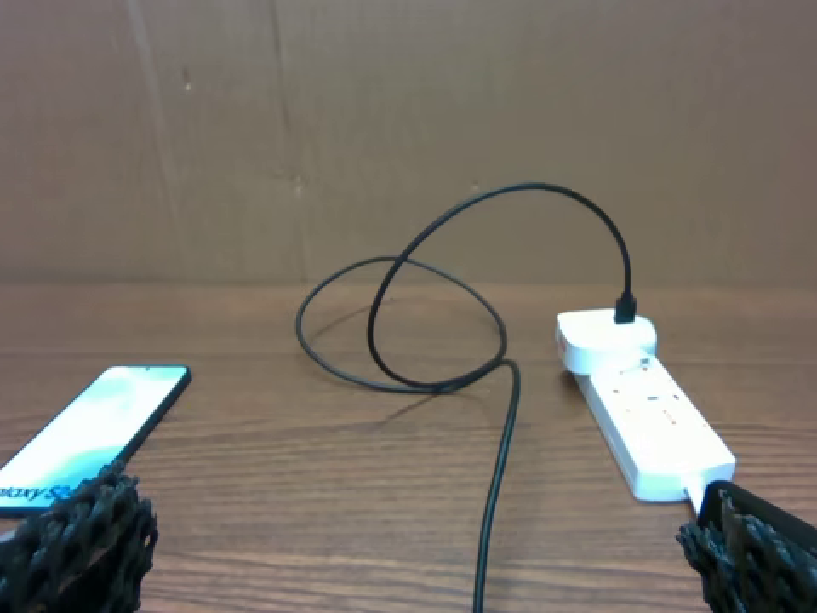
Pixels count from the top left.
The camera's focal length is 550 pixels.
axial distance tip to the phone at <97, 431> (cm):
24.3
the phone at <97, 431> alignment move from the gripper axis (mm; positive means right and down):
-238, 173
